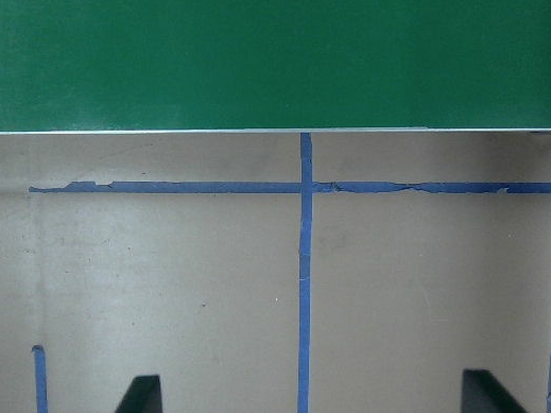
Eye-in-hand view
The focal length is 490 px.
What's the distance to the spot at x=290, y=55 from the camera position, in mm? Its depth is about 360 millimeters.
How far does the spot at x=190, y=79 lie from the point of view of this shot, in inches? Estimated at 14.2 inches.
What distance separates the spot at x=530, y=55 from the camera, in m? Approximately 0.362 meters.
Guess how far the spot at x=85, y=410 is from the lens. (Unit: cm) About 46.6 centimeters from the camera.
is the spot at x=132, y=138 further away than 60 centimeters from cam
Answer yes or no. No
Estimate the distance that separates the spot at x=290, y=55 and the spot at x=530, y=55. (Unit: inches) Straight line: 6.9 inches.
